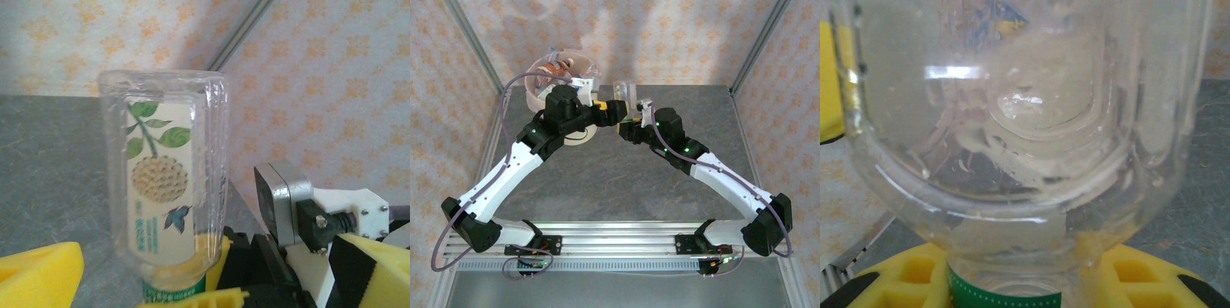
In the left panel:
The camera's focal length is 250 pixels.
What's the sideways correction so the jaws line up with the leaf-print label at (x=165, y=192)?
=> Left 1.7 cm
